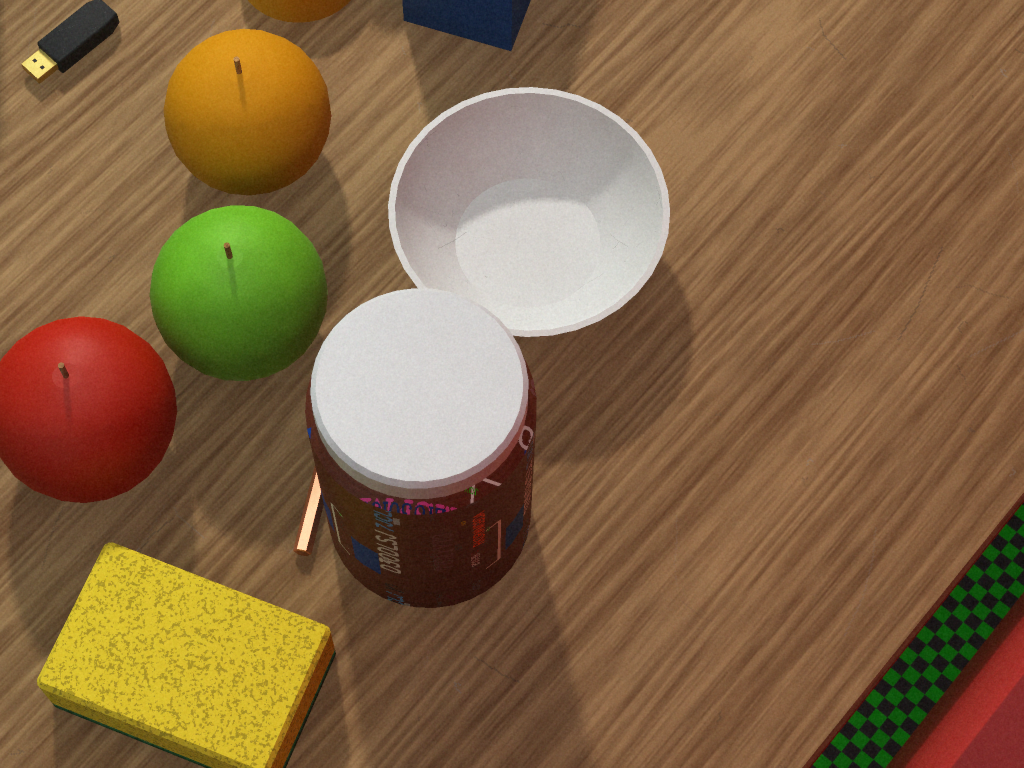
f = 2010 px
- Depth reading at the bowl at pixel 531,209? Reply in plain English.
- Along the camera's viewing axis, the bowl at pixel 531,209 is 91.3cm out.
- which of the sponge at pixel 187,664 and the plug at pixel 72,40 does the camera see from farther away
Reply in plain English.
- Comparing how far the sponge at pixel 187,664 and the plug at pixel 72,40 are from the camera, the farther is the plug.
- the depth at the point at 702,736? Reply in plain English.
- Measured from the camera, the point at 702,736 is 82.2cm away.
- I'd like the distance from the camera to the point at 623,534. Reply in plain English.
- The depth of the point at 623,534 is 85.6cm.
- What's the range from the camera to the point at 397,245? Reply in plain English.
- The point at 397,245 lies at roughly 86.9cm from the camera.
- Length of the straight line joining the bowl at pixel 531,209 and the plug at pixel 72,40? Reply in plain English.
- Measured point to point, the bowl at pixel 531,209 and the plug at pixel 72,40 are 23.0cm apart.
- Depth estimate for the point at 249,448, please. Reply in plain English.
- The point at 249,448 sits 87.0cm from the camera.
- Where along the depth axis is the point at 189,158, counting from the camera? Reply in plain English.
- From where the picture was taken, the point at 189,158 is about 87.9cm away.
